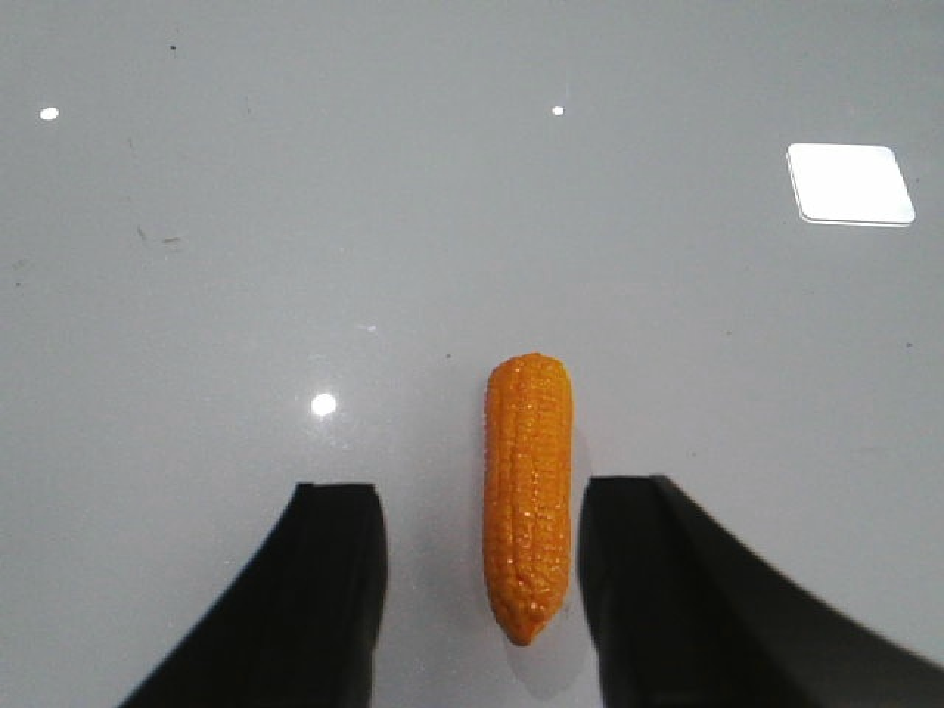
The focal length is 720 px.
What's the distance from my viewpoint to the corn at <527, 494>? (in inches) 12.5
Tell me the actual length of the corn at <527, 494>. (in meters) 0.135
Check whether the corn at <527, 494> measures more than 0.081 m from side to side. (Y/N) N
